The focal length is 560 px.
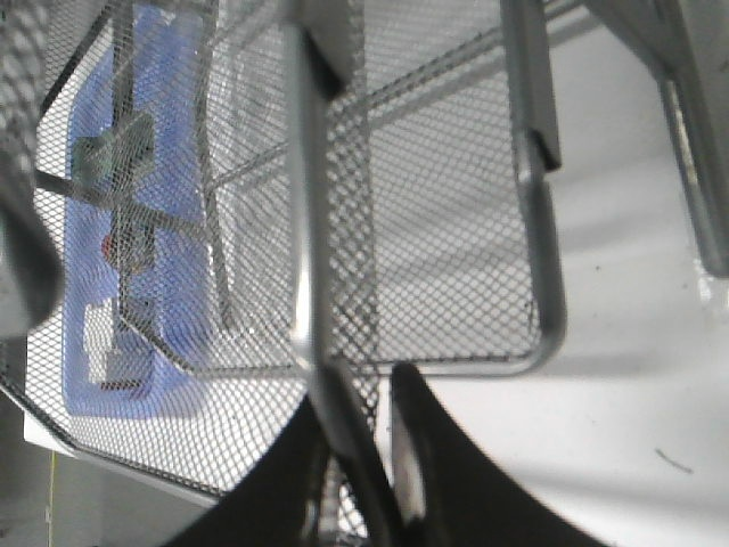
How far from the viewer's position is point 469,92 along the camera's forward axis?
0.703 ft

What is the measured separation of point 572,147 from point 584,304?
53mm

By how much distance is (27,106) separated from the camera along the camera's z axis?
0.063m

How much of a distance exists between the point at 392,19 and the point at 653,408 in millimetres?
183

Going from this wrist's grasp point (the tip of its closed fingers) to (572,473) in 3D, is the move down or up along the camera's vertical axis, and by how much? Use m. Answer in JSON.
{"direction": "down", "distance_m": 0.037}

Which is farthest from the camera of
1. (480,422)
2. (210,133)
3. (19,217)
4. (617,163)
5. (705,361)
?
(210,133)

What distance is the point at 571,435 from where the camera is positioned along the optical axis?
18.3cm

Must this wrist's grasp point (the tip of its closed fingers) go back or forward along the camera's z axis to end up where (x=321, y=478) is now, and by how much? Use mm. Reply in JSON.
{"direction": "back", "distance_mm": 40}

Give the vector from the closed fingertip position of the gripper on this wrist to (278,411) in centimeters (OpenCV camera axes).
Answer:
(-3.3, 2.4, 9.1)

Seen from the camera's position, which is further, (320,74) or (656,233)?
(656,233)

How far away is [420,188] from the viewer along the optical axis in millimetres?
229

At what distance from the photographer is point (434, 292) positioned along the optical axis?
0.747 feet

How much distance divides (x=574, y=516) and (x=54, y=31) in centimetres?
27.7

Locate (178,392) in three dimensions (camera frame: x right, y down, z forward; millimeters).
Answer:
(-74, 54, 229)

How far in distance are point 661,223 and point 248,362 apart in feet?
0.499

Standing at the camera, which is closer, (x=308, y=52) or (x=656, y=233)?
(x=308, y=52)

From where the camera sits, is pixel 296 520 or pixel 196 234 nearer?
pixel 296 520

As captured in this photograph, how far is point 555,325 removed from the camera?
0.133 metres

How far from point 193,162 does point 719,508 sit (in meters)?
0.221

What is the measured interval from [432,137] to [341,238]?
6.86 inches

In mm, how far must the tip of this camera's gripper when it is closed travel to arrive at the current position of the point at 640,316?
98

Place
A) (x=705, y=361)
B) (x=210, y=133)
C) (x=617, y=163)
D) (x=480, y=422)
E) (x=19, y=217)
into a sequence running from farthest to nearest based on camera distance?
(x=210, y=133), (x=480, y=422), (x=617, y=163), (x=705, y=361), (x=19, y=217)

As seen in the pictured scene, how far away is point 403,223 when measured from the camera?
0.235 metres

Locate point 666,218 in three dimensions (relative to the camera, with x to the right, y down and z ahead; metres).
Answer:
(0.089, -0.012, 0.166)

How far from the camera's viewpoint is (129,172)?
245 mm

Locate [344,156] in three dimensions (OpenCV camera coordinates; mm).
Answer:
(-2, -13, 72)

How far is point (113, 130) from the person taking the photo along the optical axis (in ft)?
0.811
